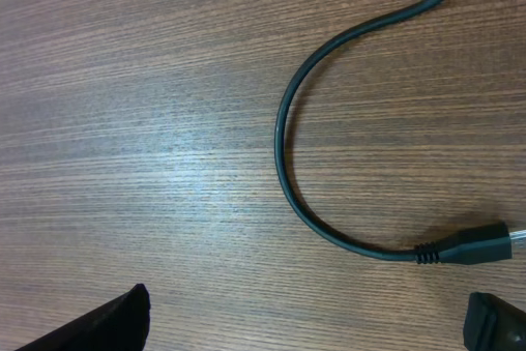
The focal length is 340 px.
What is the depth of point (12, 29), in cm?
26.6
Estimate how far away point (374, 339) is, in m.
0.182
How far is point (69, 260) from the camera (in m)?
0.247
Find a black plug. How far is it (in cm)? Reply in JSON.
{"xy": [479, 244], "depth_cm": 15.2}
